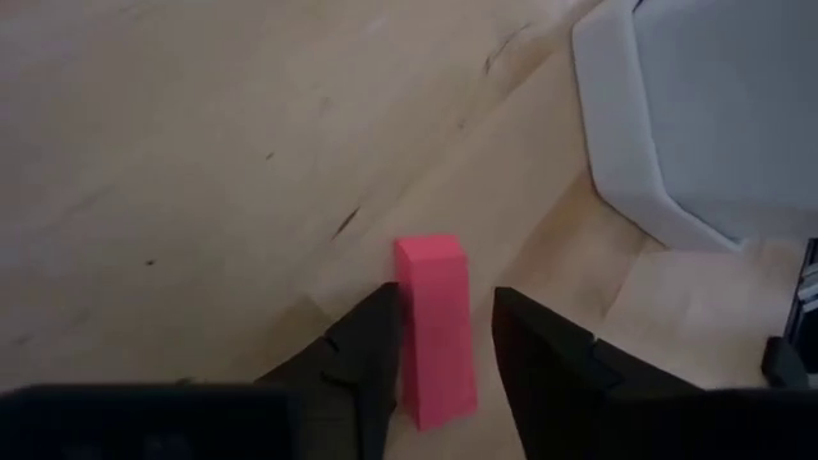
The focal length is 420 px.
wrist-cam fingertip alignment to the pink eraser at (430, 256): left 0.2 inches, up 0.5 inches
the pink eraser depth from viewpoint: 4.3 inches
